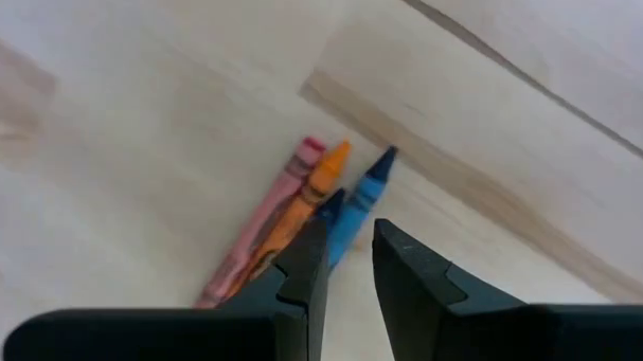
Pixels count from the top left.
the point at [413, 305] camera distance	7 cm
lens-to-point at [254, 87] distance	12 cm
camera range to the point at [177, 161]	13 cm
